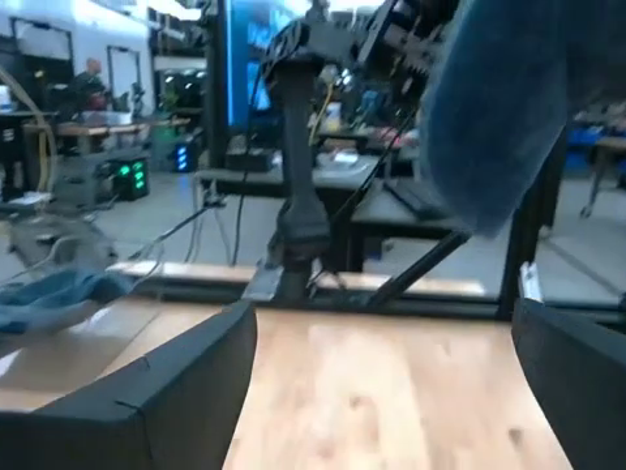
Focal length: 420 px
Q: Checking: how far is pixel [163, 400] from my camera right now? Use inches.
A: 2.6 in
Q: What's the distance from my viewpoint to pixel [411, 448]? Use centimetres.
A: 41.6 cm
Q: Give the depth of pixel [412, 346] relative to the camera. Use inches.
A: 23.8 in
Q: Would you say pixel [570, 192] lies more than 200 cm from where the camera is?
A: Yes
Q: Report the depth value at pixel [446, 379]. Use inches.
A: 20.8 in
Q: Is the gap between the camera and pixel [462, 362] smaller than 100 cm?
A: Yes
